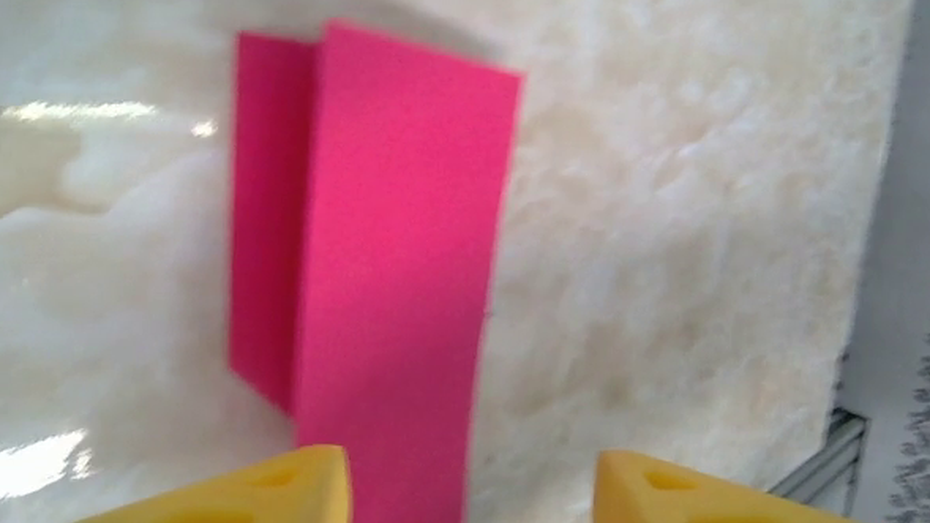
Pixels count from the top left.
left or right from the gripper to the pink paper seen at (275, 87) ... left
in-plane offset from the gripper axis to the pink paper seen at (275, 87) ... left 2.1 inches, up 1.5 inches
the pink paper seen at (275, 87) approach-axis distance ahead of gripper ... 3.9 inches
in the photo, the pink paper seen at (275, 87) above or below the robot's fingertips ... above
